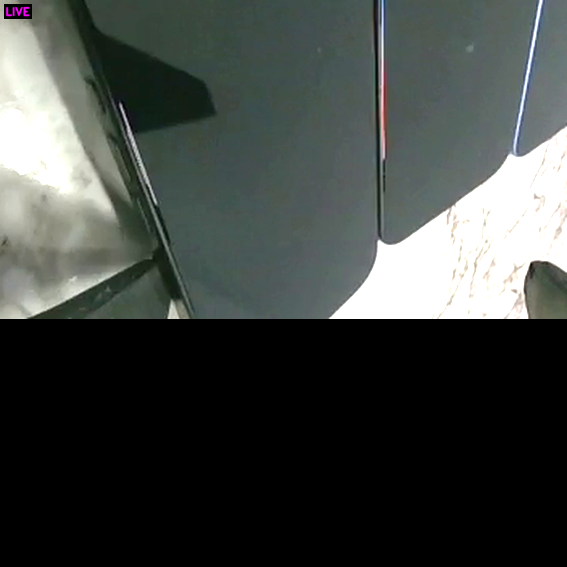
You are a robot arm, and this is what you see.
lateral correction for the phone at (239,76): 2.2 centimeters left
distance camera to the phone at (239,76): 13.6 centimeters
